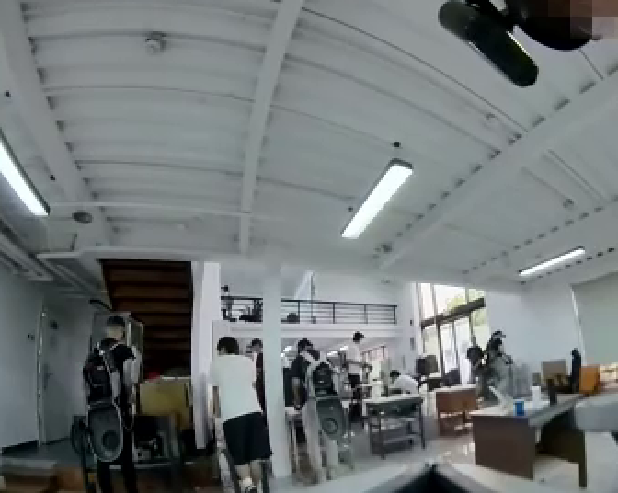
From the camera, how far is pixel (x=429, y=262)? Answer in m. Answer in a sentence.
The estimated depth of pixel (x=429, y=262) from the camera is 4.20 m.

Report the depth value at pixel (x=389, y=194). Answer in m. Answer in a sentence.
From where the picture was taken, pixel (x=389, y=194) is about 2.30 m away.

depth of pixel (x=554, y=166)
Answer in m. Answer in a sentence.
Relative to the camera, pixel (x=554, y=166) sits at a depth of 2.00 m.

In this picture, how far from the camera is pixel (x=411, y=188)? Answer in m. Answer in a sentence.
Pixel (x=411, y=188) appears at a camera distance of 2.71 m.

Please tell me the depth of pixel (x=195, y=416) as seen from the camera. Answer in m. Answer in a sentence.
Pixel (x=195, y=416) lies at roughly 2.95 m from the camera.

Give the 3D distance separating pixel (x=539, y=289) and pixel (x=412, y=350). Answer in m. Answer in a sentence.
The distance separating pixel (x=539, y=289) and pixel (x=412, y=350) is roughly 2.66 m.

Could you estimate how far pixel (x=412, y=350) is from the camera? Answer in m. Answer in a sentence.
Judging by eye, pixel (x=412, y=350) is 4.64 m from the camera.

